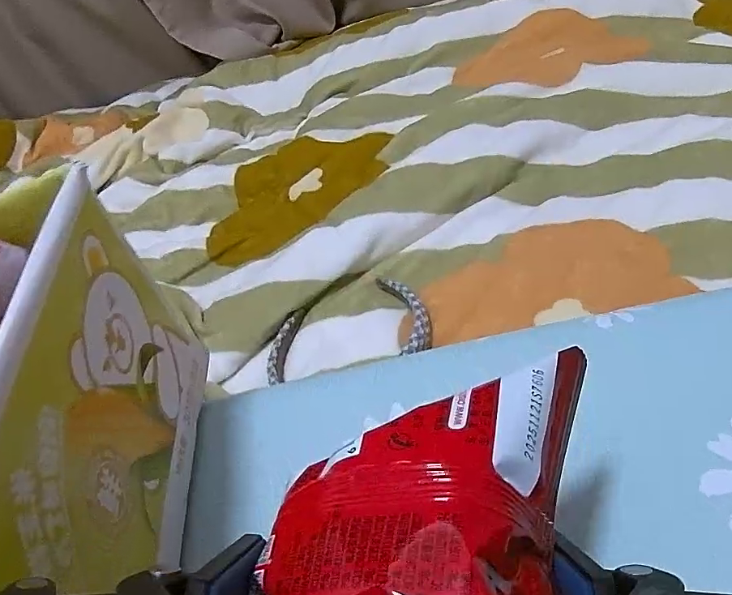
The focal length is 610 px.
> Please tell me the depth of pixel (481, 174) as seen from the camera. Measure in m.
0.619 meters
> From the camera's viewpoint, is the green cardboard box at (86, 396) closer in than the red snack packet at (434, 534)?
No
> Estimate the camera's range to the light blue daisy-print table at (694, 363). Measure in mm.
213 millimeters
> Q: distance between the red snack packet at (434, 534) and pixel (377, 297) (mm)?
456 millimeters
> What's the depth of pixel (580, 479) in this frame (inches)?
7.7 inches
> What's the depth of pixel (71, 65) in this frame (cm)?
122.9 centimeters
